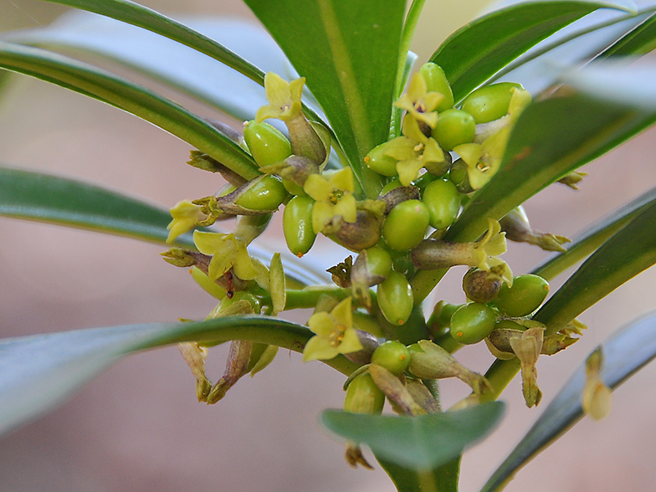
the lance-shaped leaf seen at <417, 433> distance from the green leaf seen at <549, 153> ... 4 cm
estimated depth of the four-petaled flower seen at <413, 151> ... 12 cm
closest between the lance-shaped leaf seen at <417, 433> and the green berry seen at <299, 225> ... The lance-shaped leaf
